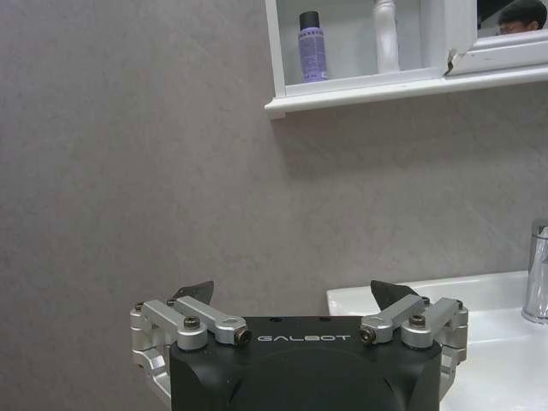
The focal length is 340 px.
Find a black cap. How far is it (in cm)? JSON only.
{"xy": [309, 19], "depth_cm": 57.1}
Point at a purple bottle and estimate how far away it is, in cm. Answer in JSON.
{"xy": [311, 36], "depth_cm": 56.9}
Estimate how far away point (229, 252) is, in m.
0.717
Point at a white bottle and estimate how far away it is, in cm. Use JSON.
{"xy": [385, 43], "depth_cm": 56.9}
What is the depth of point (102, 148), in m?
0.692
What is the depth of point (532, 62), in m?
0.525
